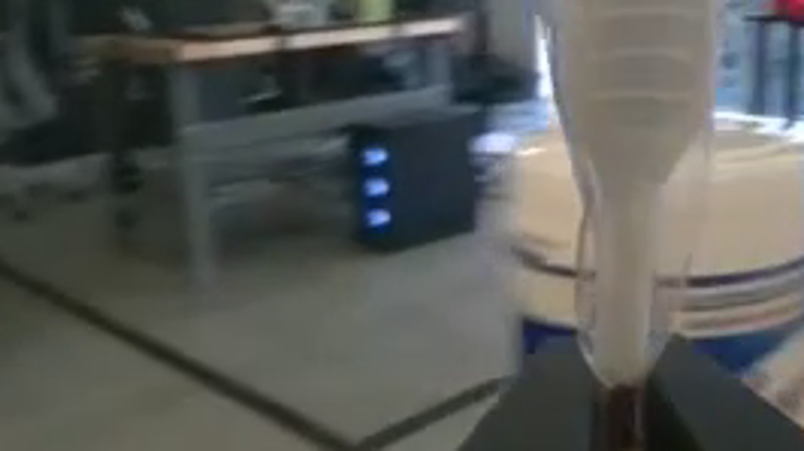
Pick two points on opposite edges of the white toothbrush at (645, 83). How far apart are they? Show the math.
Physical span ≈ 1.4 cm
Opposite edges: (558, 75), (711, 90)
Span in pixels = √((711 - 558)² + (90 - 75)²) = 154 px
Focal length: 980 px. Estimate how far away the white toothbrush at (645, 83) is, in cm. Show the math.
Distance = focal length × physical span / span in pixels = 980 × 1.4 / 154 = 8.9 cm
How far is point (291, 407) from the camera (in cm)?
263.9
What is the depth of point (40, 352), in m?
3.077
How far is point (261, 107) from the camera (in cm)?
378.3
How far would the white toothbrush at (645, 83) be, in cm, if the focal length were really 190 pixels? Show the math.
Distance = focal length × physical span / span in pixels = 190 × 1.4 / 154 = 1.7 cm
